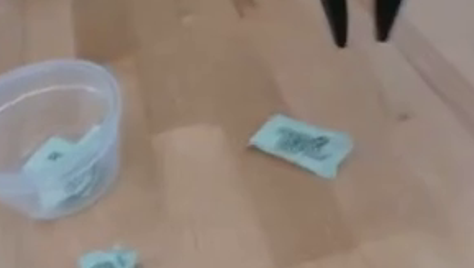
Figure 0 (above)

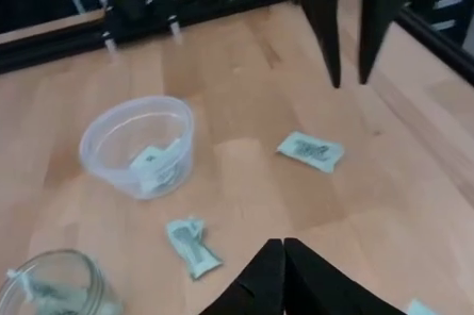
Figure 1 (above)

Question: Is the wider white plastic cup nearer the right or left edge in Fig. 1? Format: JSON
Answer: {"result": "left"}

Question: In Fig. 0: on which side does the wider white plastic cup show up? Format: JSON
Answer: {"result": "left"}

